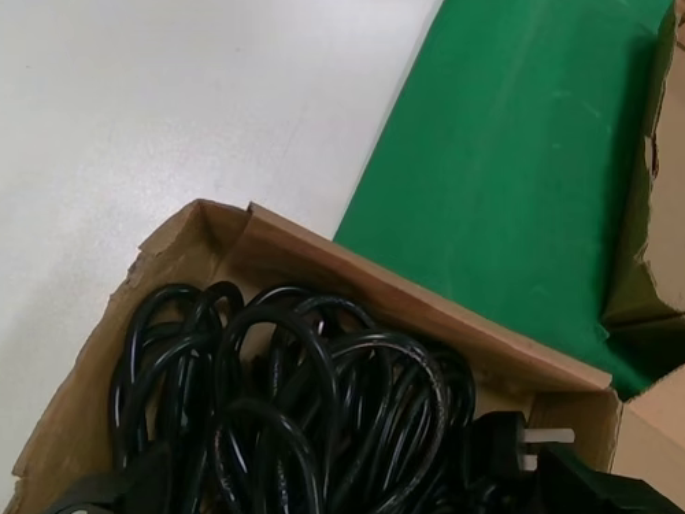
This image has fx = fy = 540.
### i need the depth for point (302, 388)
Maybe 8.0 in.

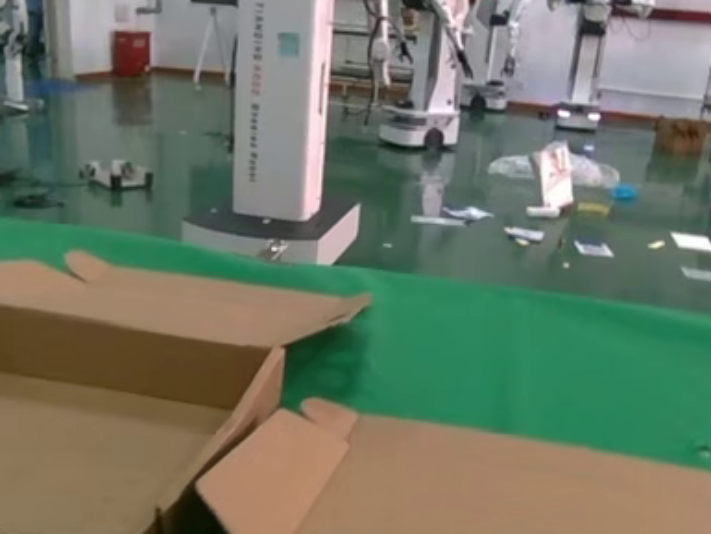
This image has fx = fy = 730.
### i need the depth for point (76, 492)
Maybe 15.9 in.

